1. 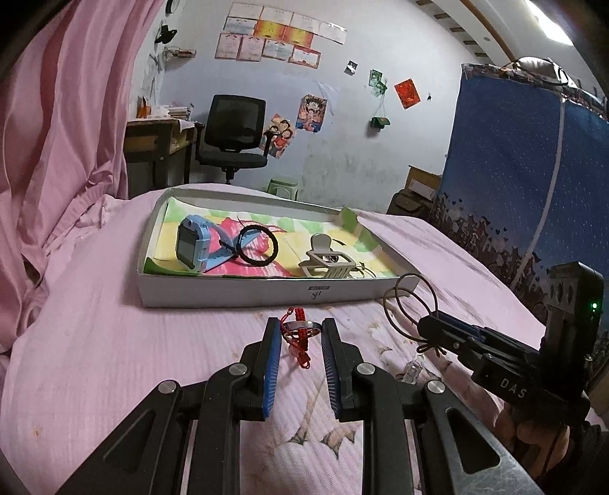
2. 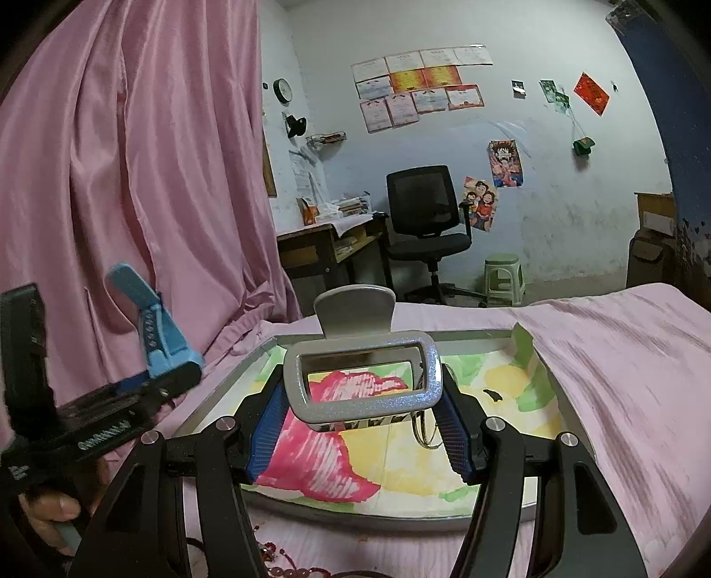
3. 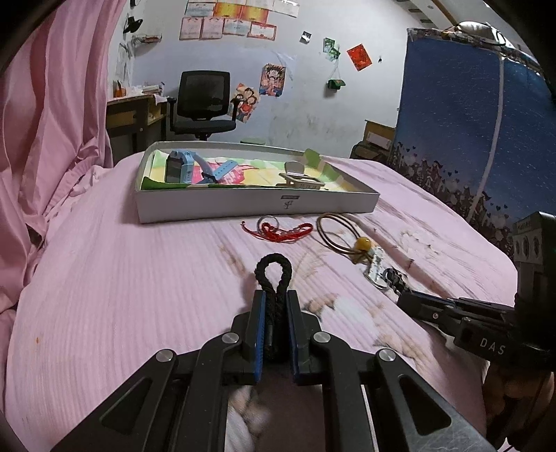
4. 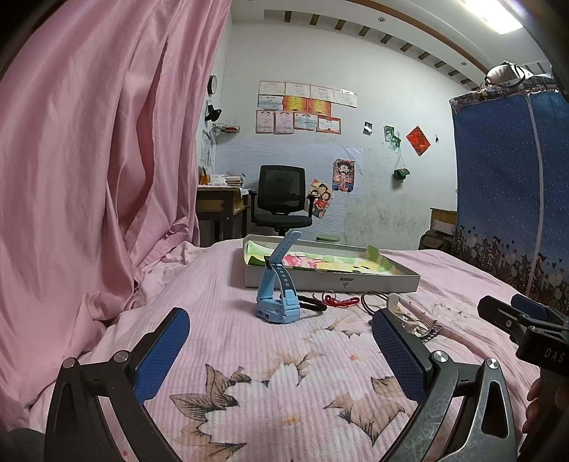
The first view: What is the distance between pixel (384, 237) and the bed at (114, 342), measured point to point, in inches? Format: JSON {"value_in": 20.2}
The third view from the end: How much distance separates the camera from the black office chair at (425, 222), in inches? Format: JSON {"value_in": 67.0}
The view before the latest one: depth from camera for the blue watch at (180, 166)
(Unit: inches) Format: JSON {"value_in": 8.0}
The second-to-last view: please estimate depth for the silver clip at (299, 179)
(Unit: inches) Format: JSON {"value_in": 10.9}
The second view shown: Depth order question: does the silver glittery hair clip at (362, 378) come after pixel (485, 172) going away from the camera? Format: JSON {"value": false}
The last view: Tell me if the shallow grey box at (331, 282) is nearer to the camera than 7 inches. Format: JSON {"value": false}
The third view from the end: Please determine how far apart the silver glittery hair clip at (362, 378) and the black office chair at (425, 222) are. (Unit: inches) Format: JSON {"value_in": 62.0}
